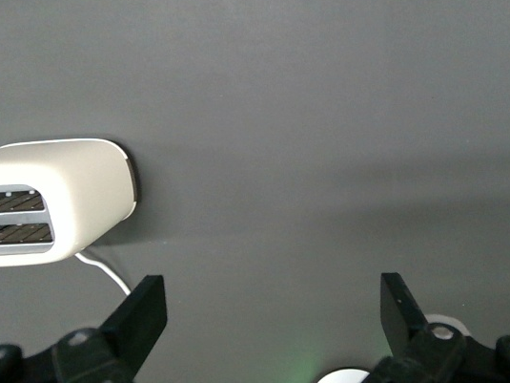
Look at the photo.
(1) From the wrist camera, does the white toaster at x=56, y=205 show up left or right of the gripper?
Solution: That's left.
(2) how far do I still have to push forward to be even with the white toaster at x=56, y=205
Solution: 0.269 m along the approach axis.
